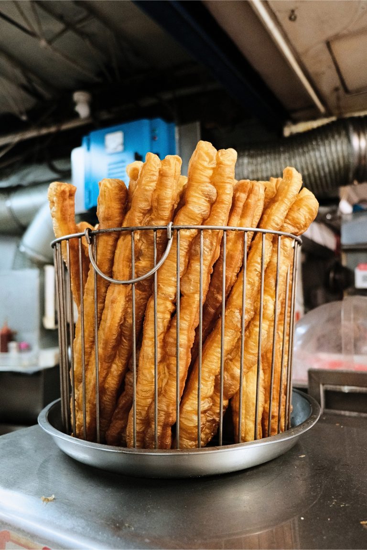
Tell me how far into the scene the golden brown dough stick at <167, 282> sits, measured from the camera. -> 20.9 inches
What distance separates the basket wire rod at <178, 340> from the wire basket at <264, 315>? -> 4.1 inches
Say the depth of the round metal tray at <183, 458>. -> 19.2 inches
Is the basket wire rod at <178, 340> less than 10 inches out from the lens? Yes or no? -> No
